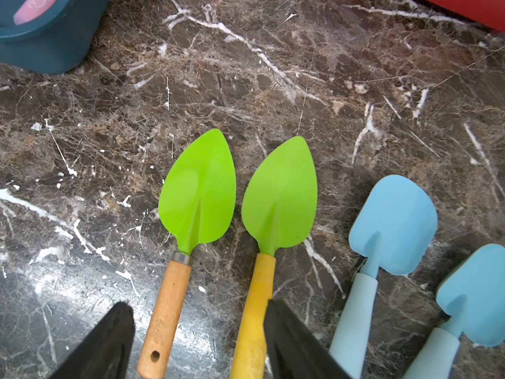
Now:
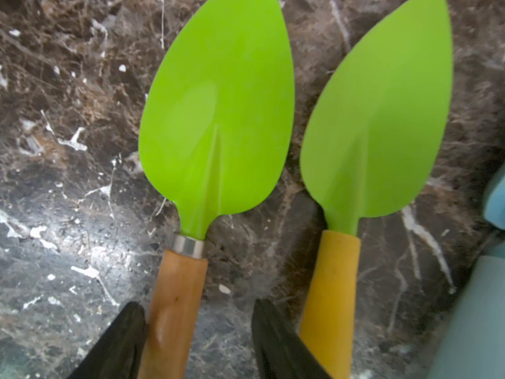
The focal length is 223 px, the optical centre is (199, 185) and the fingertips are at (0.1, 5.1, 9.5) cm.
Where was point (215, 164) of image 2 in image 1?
[196, 215]
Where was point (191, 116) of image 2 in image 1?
[185, 191]
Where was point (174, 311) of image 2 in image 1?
[172, 290]
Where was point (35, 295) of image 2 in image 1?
[94, 288]
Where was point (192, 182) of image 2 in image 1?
[184, 223]
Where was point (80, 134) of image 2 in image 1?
[128, 198]
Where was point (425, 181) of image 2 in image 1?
[316, 227]
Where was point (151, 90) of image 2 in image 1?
[166, 177]
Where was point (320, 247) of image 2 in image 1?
[255, 263]
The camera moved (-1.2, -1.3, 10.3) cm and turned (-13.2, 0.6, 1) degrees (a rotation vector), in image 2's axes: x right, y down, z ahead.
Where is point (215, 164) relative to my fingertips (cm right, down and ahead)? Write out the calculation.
Match in image 1: (196, 215)
Lens distortion: small
Without the rotation = (196, 215) rotated by (13.2, -0.6, -1) degrees = (194, 163)
Disparity in x = 194 - 215 = -21 px
Pixels from centre = 194 - 199 = -5 px
Depth = (focal length * move right - pixels from centre * move ahead) / disparity = (223 * (-1.2) - (-5) * 10.3) / (-21) = (-267.6 - (-51.5)) / (-21) = -216.1 / (-21) = 10.3 cm
Right of the camera = (x - centre x) * depth / focal length = (215 - 199) * 10.3 / 223 = 0.7 cm
Down from the camera = (y - centre y) * depth / focal length = (164 - 185) * 10.3 / 223 = -1.0 cm
From the fingertips = (right, down, depth) - fingertips = (0.7, -1.0, 10.3) - (0.1, 5.1, 9.5) = (0.6, -6.1, 0.8) cm
Would the fingertips close on that exact spot? no
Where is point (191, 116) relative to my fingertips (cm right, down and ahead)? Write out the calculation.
Match in image 1: (185, 191)
Lens distortion: small, but non-square pixels can throw off triangulation
Estimated depth ≈ 10.4 cm
Right of the camera ≈ -0.3 cm
Down from the camera ≈ -3.0 cm
From the fingertips = (right, down, depth) - fingertips = (-0.3, -3.0, 10.4) - (0.1, 5.1, 9.5) = (-0.4, -8.1, 0.9) cm
Would the fingertips close on that exact spot? no
